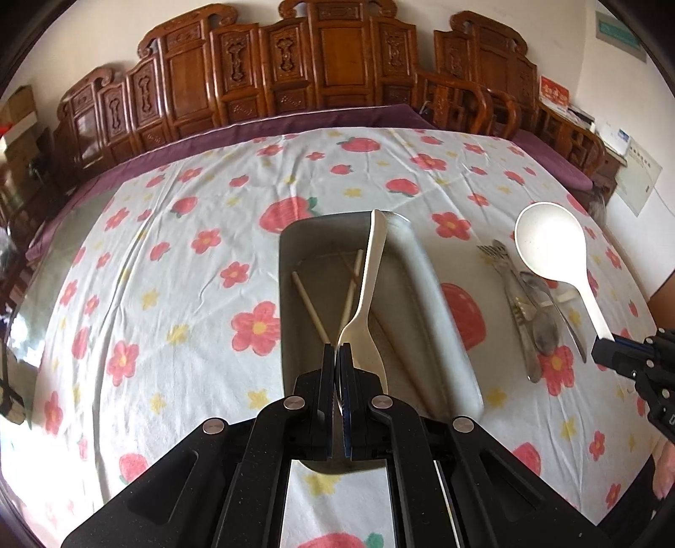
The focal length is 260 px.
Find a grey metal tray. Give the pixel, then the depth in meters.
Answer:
(426,270), 0.204 meters

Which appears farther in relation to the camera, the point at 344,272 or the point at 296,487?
the point at 344,272

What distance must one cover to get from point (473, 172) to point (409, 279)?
31.1 cm

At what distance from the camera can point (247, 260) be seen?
0.918 ft

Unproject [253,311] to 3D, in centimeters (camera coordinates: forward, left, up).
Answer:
(24.1, 8.1, -2.4)

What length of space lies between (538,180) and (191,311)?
679 mm

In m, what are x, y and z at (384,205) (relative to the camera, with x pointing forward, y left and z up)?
(0.332, -0.064, 0.109)

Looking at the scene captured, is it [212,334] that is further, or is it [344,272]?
[344,272]

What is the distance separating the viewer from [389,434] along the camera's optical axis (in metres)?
0.069

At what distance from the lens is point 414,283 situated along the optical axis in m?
0.242

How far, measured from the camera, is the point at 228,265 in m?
0.277

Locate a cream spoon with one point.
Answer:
(368, 291)

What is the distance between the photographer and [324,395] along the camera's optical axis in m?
0.085

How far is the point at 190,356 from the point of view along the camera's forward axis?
0.212 meters

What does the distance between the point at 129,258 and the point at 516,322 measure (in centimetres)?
50.9

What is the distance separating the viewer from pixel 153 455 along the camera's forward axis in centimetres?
15.2

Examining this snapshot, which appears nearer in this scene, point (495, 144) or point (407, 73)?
point (495, 144)

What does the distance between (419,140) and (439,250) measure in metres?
0.340

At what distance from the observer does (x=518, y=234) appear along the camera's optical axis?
0.497 ft
